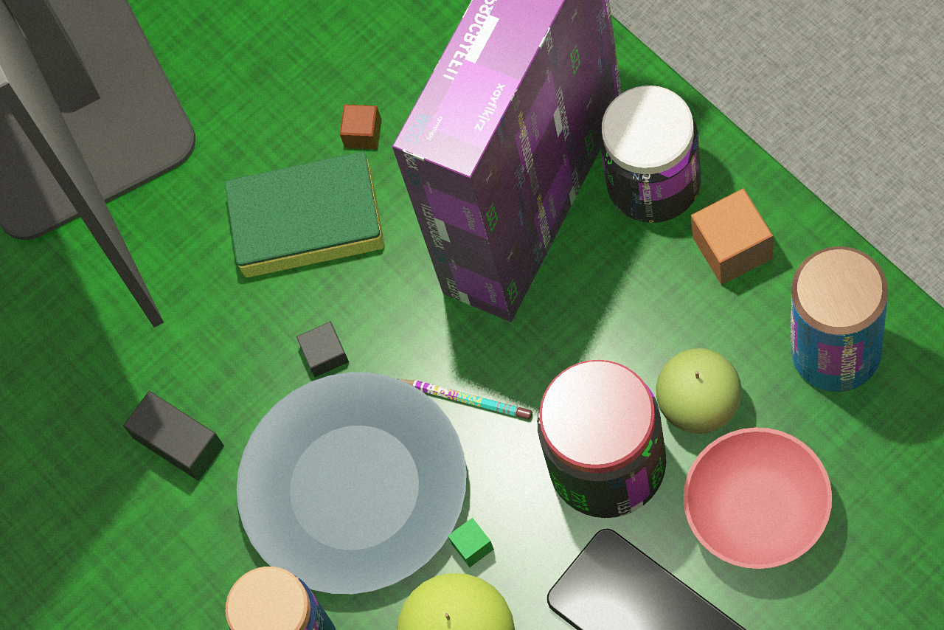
How much distance lies between the block at pixel (732, 236) and the plate at pixel (352, 482), point to point? A rough figure will do.
~0.3 m
Taking depth into account, what's the distance between the sponge at pixel (304, 215) and the can at pixel (838, 318)? A rough figure will do.
~0.4 m
What distance separates the can at pixel (838, 318) from the camera? A rough figure will do.
~1.6 m
How much distance separates the camera from the sponge at pixel (304, 215)? A rough figure will do.
~1.8 m
I want to know how far the spot at pixel (578, 81) is from the spot at pixel (129, 105). A rough figure will do.
~0.4 m
What distance separates the block at pixel (732, 236) from the camera? A rough figure will do.
~1.7 m
Let me know the depth of the plate at pixel (352, 482). A rough figure will do.
~1.7 m
Looking at this photo, what's the depth of the spot at pixel (578, 81)? A rough figure will do.
~1.7 m
